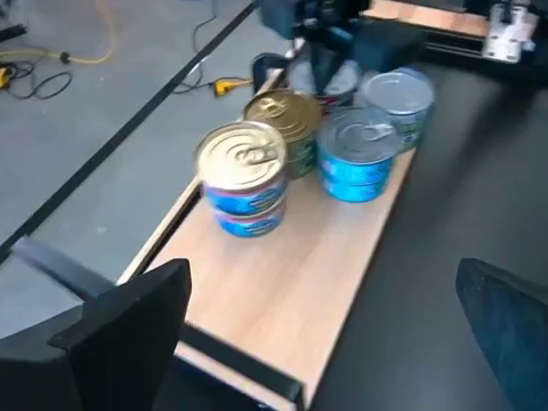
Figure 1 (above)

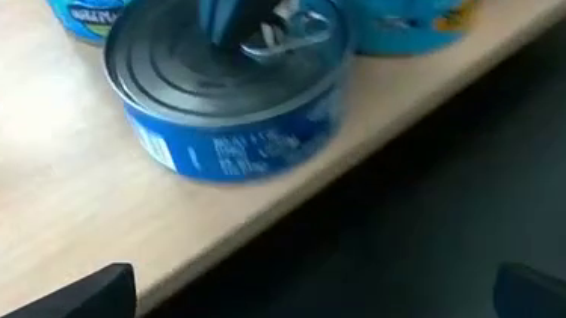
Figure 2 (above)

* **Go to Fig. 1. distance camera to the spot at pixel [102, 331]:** 6.6 cm.
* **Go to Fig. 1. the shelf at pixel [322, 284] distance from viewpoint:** 35.2 cm.
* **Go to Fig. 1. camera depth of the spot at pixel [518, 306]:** 7.8 cm.
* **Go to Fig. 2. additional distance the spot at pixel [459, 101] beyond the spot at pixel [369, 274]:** 5.4 cm.
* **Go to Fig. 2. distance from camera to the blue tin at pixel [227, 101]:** 15.8 cm.
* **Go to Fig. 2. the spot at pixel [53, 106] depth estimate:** 20.4 cm.
